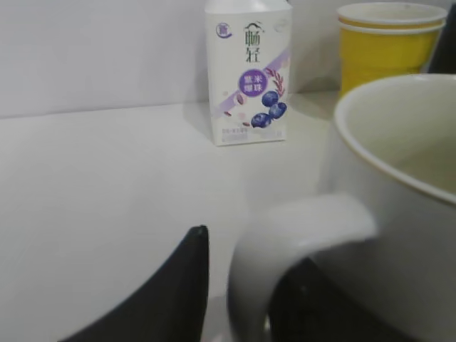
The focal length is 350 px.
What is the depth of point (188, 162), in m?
0.243
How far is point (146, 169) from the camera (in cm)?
23.7
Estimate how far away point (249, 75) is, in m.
0.235
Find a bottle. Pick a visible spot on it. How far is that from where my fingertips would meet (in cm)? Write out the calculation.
Where the fingertips would meet: pixel (234, 251), depth ≈ 12.0 cm
Bottle: pixel (247, 31), depth ≈ 22.1 cm
Forward = object depth - fingertip depth = 22.1 - 12.0 = 10.1 cm
Right of the fingertips ≈ 1.0 cm
Down from the fingertips ≈ -11.2 cm
Distance = sqrt(forward^2 + right^2 + down^2) = sqrt(10.1^2 + 1.0^2 + (-11.2)^2) = 15.1 cm
